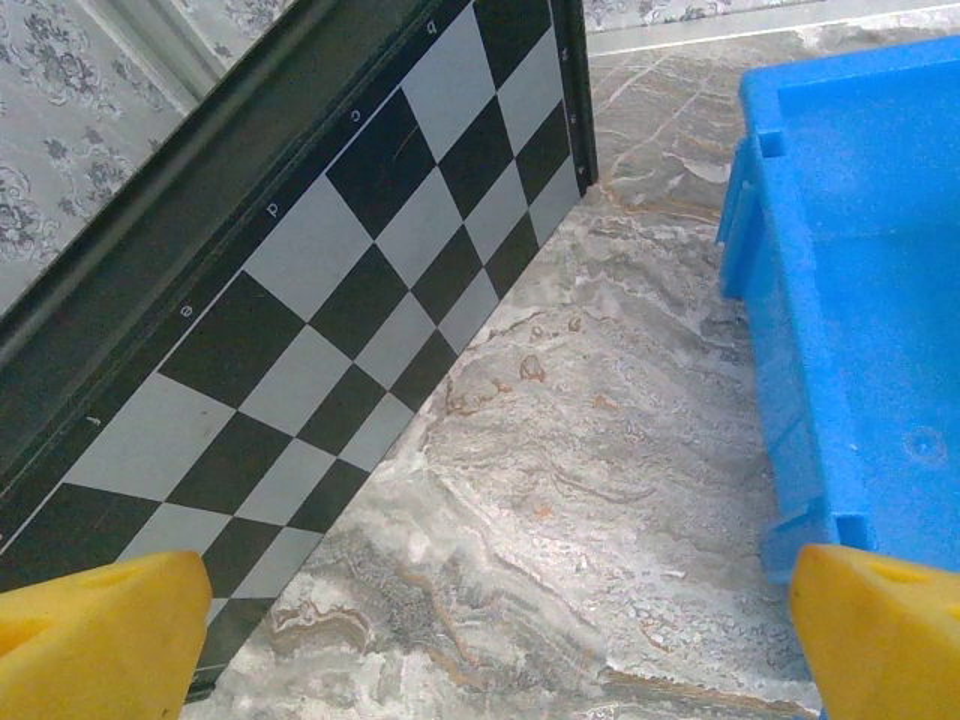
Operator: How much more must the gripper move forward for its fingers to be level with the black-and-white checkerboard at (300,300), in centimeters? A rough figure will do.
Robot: 13 centimeters
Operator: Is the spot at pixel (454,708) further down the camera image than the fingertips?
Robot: yes
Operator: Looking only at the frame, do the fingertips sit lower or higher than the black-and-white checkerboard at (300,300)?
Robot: lower
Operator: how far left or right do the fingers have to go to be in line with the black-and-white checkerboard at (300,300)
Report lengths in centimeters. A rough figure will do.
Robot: 7 centimeters to the left
